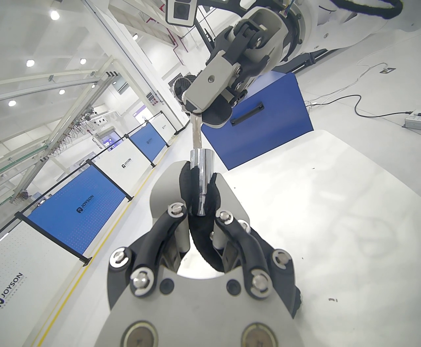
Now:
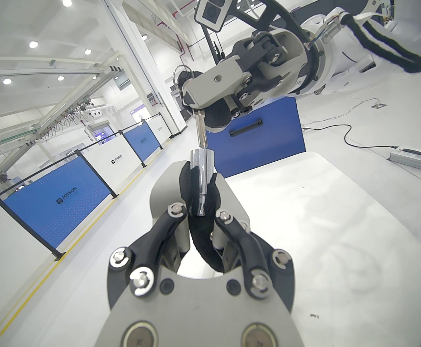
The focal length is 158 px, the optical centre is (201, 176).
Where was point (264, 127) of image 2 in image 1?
[266, 110]
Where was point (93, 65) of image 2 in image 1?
[90, 74]
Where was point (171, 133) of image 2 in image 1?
[175, 130]
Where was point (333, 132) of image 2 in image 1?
[342, 105]
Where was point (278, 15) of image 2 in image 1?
out of view
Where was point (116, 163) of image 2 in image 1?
[127, 167]
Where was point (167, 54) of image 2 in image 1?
[160, 50]
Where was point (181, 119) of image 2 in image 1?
[183, 114]
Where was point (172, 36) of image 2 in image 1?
[163, 30]
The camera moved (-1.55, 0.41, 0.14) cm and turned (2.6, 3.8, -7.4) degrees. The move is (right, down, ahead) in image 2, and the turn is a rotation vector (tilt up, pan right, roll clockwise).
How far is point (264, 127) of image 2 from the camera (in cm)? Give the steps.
In image 1: (266, 110)
Lens distortion: small
With the camera's turn undone = (266, 110) rotated by (-2.6, -3.8, 7.4) degrees = (260, 128)
Shift in x = 260 - 264 = -4 px, too small to triangulate
Depth by eye ≈ 63.8 cm
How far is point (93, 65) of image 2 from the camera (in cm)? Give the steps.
In image 1: (90, 74)
Lens distortion: too large to triangulate
Depth by eye ≈ 473.8 cm
